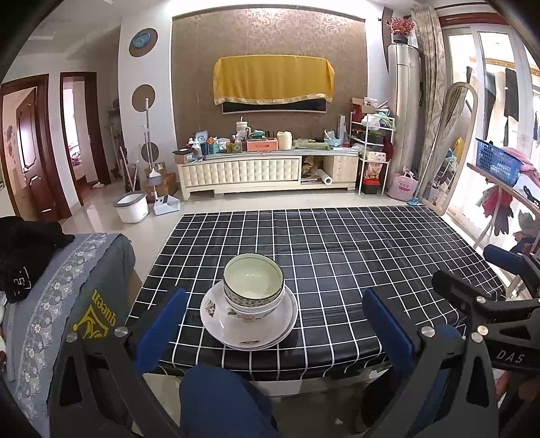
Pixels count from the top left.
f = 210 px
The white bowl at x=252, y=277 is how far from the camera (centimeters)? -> About 35.5 cm
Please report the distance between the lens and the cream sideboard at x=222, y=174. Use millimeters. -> About 1783 mm
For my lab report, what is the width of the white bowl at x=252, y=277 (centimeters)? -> About 10.0 cm
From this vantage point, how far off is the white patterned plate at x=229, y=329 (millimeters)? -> About 346 mm
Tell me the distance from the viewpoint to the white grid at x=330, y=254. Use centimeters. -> About 56.0 cm
